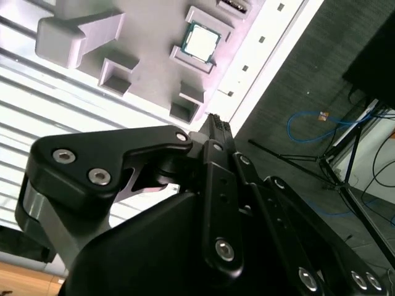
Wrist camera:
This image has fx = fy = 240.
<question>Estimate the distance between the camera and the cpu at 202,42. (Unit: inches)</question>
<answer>Somewhere near 11.4 inches.</answer>
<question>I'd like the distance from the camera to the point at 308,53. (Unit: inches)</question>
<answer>Approximately 44.2 inches.</answer>
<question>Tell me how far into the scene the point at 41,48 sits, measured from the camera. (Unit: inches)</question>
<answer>It's 6.9 inches away.</answer>
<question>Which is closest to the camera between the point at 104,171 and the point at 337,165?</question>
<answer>The point at 104,171, I think.</answer>
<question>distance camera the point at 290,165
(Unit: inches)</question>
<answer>58.3 inches, roughly.</answer>
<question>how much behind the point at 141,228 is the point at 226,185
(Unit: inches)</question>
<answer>Roughly 1.0 inches farther from the camera.</answer>
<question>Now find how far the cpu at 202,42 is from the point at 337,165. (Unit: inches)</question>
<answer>Somewhere around 50.1 inches.</answer>
